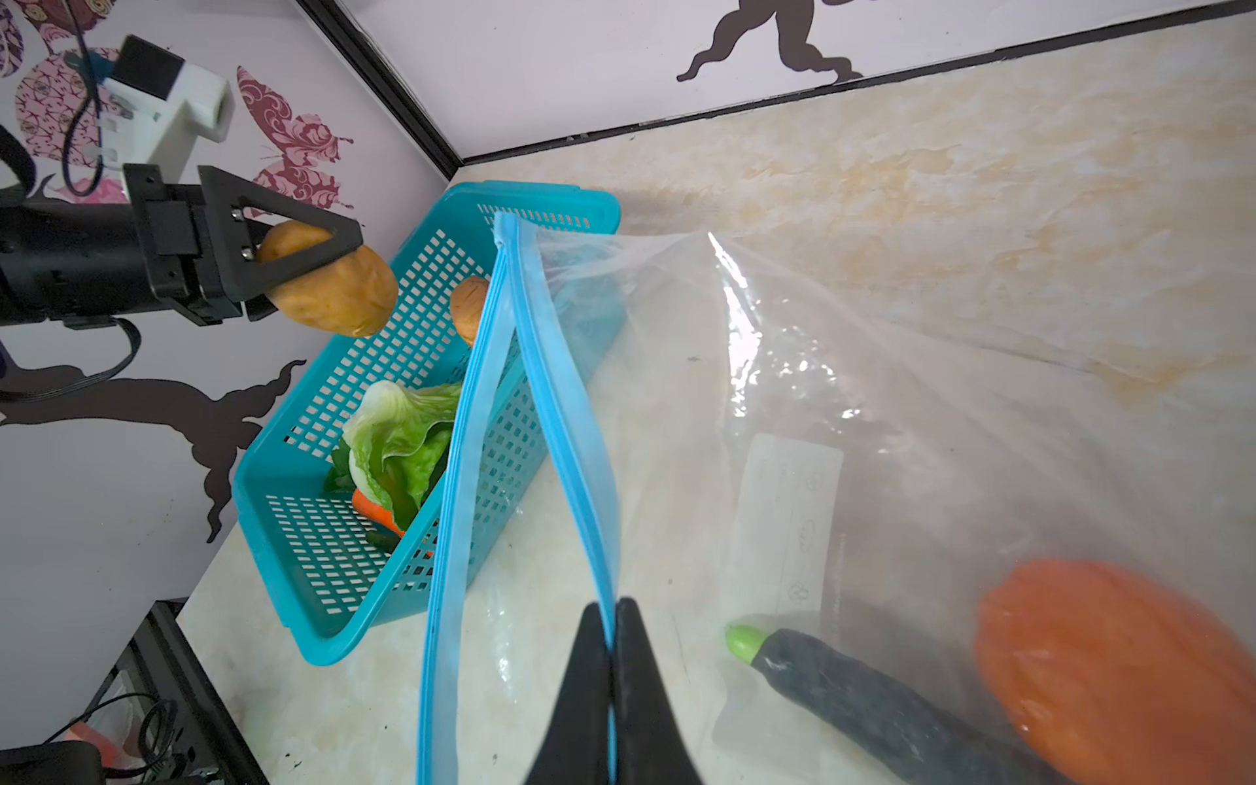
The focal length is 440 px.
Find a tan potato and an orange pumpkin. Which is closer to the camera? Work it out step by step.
Tan potato: pixel (468, 296), depth ≈ 44.8 cm
Orange pumpkin: pixel (1118, 674), depth ≈ 15.9 cm
Depths: 15.9 < 44.8
Closer to the camera: orange pumpkin
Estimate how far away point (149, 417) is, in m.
0.54
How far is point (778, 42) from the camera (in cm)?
45.6
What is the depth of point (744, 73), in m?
0.49
